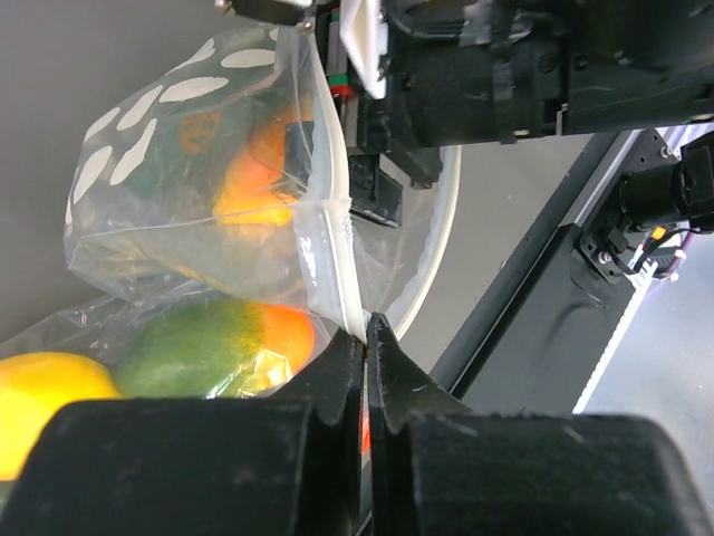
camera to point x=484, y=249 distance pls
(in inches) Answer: 16 inches.
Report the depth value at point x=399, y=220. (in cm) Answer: 23 centimetres.
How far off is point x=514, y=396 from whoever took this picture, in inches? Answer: 16 inches.
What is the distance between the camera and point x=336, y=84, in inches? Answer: 6 inches.
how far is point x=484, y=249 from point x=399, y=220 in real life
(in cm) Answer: 20 centimetres.
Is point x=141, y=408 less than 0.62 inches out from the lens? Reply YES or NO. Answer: NO.
